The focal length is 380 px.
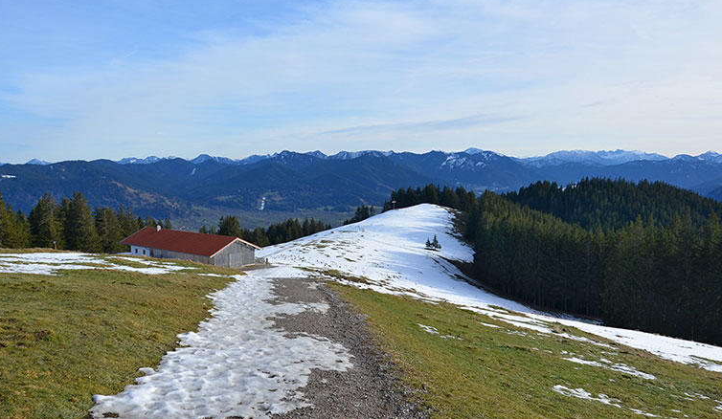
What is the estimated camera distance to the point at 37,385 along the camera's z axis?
9.89 metres

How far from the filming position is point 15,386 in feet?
31.5

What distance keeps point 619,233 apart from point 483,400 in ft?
232

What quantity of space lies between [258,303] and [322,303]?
4529 mm

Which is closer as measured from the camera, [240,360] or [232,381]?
[232,381]

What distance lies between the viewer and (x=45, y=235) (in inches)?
3042

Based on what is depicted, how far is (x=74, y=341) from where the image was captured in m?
13.3

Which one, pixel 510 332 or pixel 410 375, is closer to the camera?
pixel 410 375

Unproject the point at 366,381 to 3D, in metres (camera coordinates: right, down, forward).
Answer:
(0.18, 5.87, 12.94)

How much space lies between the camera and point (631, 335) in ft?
127

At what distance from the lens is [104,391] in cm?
1050

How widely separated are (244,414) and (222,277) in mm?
29353

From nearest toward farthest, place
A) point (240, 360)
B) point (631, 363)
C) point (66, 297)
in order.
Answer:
point (240, 360) < point (66, 297) < point (631, 363)

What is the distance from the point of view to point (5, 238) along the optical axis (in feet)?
230

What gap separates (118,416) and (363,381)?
7066mm

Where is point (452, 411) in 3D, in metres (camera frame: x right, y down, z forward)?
(2.63, 5.85, 10.93)

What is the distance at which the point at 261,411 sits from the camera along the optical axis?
10.1 metres

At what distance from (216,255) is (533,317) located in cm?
4424

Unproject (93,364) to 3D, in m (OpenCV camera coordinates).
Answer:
(-8.40, 4.89, 11.93)

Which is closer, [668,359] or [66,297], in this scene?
[66,297]

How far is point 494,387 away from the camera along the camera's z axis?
14803mm

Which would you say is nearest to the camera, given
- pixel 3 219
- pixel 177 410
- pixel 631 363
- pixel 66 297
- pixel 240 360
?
pixel 177 410

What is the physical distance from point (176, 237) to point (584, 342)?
6209 cm
